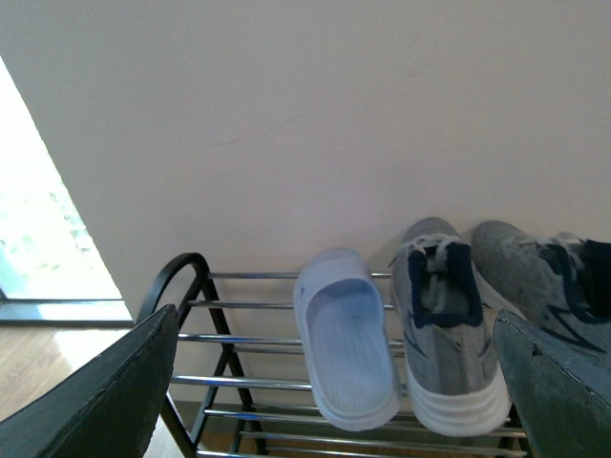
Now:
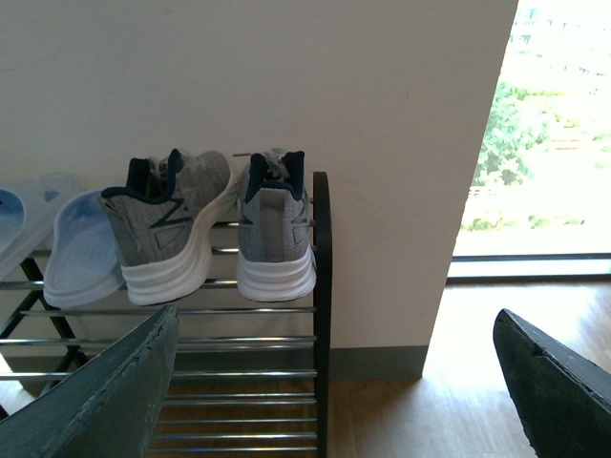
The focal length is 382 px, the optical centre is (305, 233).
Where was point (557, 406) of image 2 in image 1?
on the gripper
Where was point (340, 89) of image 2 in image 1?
[441, 160]
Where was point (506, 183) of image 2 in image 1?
out of view
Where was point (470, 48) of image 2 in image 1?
out of view
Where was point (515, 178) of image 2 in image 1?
out of view
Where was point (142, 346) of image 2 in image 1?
on the gripper
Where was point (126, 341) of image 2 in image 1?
on the gripper
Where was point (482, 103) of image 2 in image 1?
out of view
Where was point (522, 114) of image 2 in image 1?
out of view
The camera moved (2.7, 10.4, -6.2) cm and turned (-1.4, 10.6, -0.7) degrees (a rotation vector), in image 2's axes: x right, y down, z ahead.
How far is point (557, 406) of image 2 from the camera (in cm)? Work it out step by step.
Same point in image 1: it moves with the camera, so can't triangulate
Depth ≈ 7.7 cm
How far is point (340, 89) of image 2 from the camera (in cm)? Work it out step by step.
Same point in image 1: (441, 160)
Lens distortion: small
Without the rotation = (441, 160) rotated by (1.4, -10.6, 0.7) degrees = (367, 155)
Disparity in y = 155 - 89 = 66 px
Pixels from centre = 155 - 233 = -78 px
Depth = (focal length × move down - pixels from centre × move ahead) / disparity = (382 × 10.4 - (-78) × (-6.2)) / 66 = (3972.8 - 483.6) / 66 = 3489.2 / 66 = 52.9 cm
